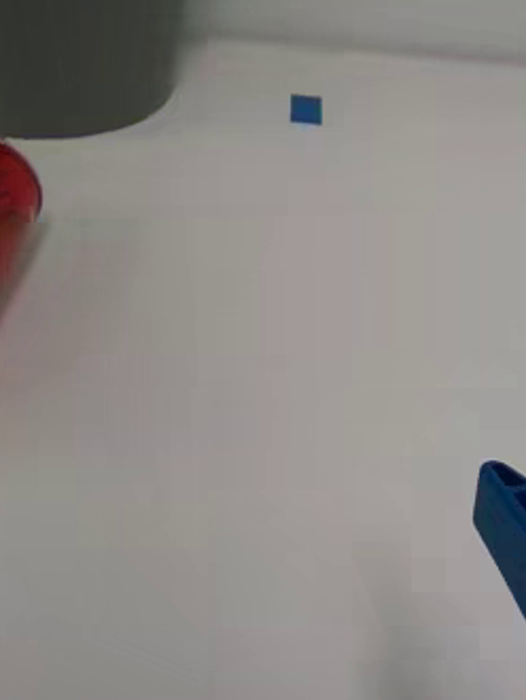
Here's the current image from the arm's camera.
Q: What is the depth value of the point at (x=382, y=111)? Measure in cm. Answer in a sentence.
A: Measured from the camera, the point at (x=382, y=111) is 50.3cm away.
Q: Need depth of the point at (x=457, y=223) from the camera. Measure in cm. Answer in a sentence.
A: From the viewpoint of this photo, the point at (x=457, y=223) is 41.5cm away.
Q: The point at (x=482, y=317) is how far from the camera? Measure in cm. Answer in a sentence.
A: In camera coordinates, the point at (x=482, y=317) has a depth of 36.1cm.
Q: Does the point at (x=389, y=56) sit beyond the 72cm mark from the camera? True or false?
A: False.
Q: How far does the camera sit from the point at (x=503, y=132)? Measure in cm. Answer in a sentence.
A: In this image, the depth of the point at (x=503, y=132) is roughly 49.7cm.
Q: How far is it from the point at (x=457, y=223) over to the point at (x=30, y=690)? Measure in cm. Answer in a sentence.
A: Taking depth into account, the point at (x=457, y=223) and the point at (x=30, y=690) are 29.1cm apart.
